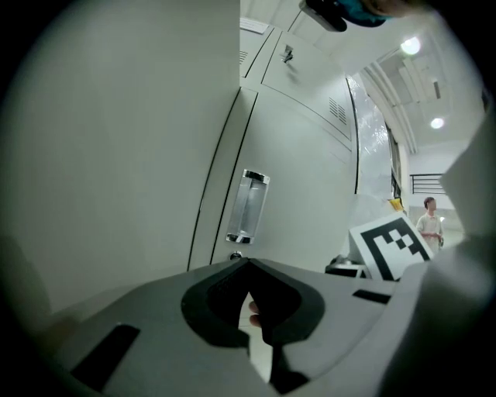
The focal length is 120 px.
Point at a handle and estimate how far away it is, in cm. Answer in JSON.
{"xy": [253, 185], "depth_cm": 17.1}
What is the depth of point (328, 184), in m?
0.208
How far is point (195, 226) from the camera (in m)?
0.154
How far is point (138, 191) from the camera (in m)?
0.132
